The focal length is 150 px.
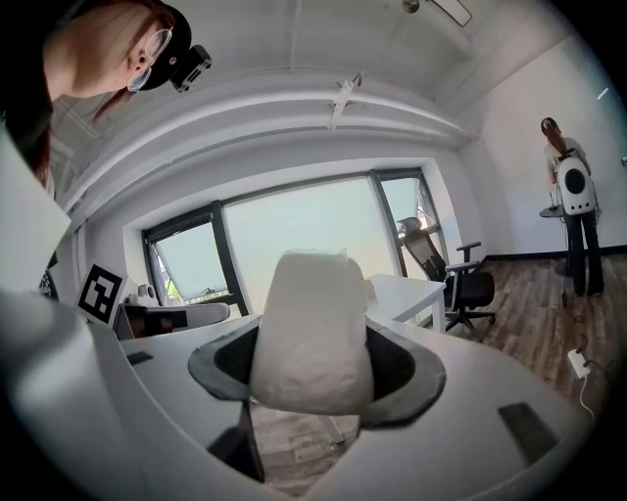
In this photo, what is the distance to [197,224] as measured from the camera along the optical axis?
114.2cm

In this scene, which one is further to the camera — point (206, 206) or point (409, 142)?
point (409, 142)

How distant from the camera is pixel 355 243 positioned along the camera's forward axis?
58.86 inches

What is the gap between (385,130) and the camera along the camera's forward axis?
110.3 cm

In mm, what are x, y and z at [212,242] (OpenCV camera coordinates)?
(-978, -54, 1256)

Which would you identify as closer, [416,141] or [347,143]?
[347,143]

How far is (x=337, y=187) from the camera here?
1491mm

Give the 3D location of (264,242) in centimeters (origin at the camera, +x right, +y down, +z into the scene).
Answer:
(-46.1, -5.2, 132.0)

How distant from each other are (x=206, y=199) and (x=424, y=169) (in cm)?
250.0

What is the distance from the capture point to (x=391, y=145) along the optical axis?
4.107ft

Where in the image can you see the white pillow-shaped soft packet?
[313, 334]

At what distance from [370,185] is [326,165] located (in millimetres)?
646

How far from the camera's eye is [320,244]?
1424 mm

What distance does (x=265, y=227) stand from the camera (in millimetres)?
1331

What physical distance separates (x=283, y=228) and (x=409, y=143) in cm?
172.0

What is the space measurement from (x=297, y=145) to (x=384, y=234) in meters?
1.254

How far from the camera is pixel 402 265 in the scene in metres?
1.478

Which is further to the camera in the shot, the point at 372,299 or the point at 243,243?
the point at 243,243
